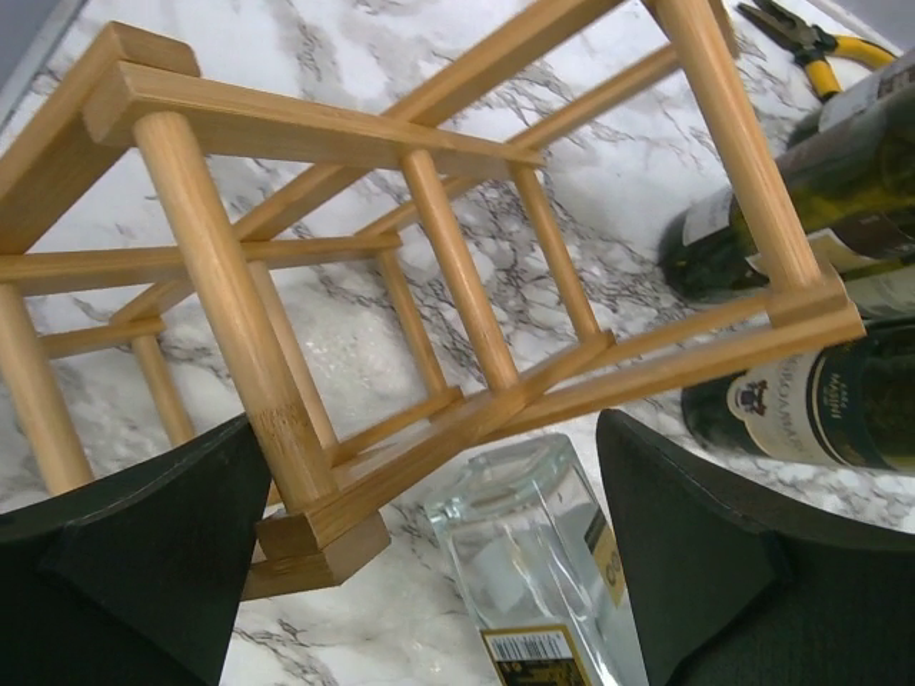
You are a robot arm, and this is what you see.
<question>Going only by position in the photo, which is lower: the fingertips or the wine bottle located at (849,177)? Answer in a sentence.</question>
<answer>In the photo, the fingertips appear lower than the wine bottle located at (849,177).</answer>
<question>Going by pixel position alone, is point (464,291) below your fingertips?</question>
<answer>No.</answer>
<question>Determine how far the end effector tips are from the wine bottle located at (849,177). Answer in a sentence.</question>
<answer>Distance from the claw tips to the wine bottle located at (849,177) is estimated at 0.239 meters.</answer>
